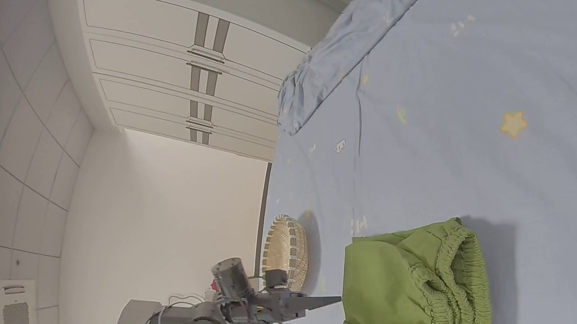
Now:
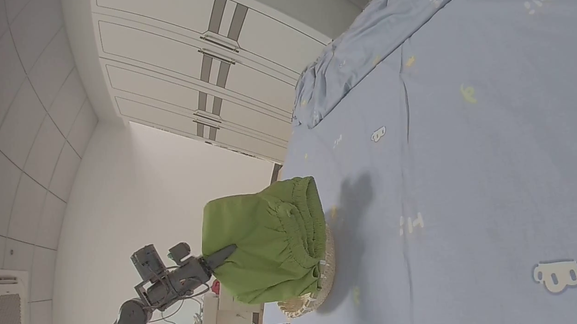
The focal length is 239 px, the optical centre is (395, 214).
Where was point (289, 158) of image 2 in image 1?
[276, 162]
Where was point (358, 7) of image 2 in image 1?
[335, 15]
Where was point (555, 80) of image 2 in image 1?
[462, 102]
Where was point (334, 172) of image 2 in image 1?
[308, 178]
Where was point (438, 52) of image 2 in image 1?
[385, 72]
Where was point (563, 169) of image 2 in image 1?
[457, 183]
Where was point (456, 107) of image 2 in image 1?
[392, 126]
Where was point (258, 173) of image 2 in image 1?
[252, 172]
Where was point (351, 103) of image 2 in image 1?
[323, 114]
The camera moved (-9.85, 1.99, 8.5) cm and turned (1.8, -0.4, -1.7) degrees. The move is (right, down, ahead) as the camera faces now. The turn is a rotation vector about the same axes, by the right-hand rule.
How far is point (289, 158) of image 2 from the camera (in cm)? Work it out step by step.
Same point in image 1: (276, 162)
Lens distortion: too large to triangulate
Depth by eye ≈ 119.4 cm
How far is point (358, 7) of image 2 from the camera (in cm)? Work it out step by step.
Same point in image 1: (335, 15)
Lens distortion: too large to triangulate
Depth by eye ≈ 126.1 cm
